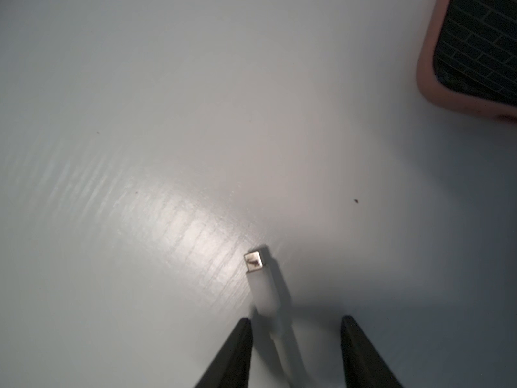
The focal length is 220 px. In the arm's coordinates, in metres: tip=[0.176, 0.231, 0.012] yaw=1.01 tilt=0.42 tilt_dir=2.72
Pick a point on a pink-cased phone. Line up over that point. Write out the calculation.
Pink-cased phone: at (456, 101)
Spot straight below the gripper: (290, 320)
Offset right in the image ≈ 0.063 m
Offset up in the image ≈ 0.087 m
Image right, in the arm's axes = (cos(yaw), sin(yaw)) = (cos(1.01), sin(1.01)) = (0.532, 0.847)
Image up, in the arm's axes = (-sin(yaw), cos(yaw)) = (-0.847, 0.532)
Move = offset right * image right + offset up * image up = 0.063 * (0.532, 0.847) + 0.087 * (-0.847, 0.532) = (-0.040, 0.100) m
Goal = tip + move = (0.176, 0.231) + (-0.040, 0.100) = (0.136, 0.331) m
Length of the move = sqrt((-0.040)^2 + 0.100^2) = 0.108 m
Already lined up (within 0.02 m)? 0.108 >= 0.02, so no
